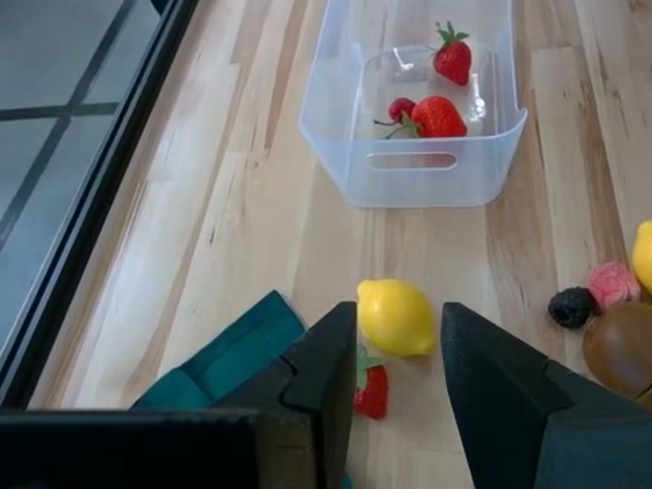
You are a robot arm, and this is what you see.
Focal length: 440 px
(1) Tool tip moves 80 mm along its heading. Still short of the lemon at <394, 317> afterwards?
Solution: Yes.
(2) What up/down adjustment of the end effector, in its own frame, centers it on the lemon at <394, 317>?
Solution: Down by 71 mm.
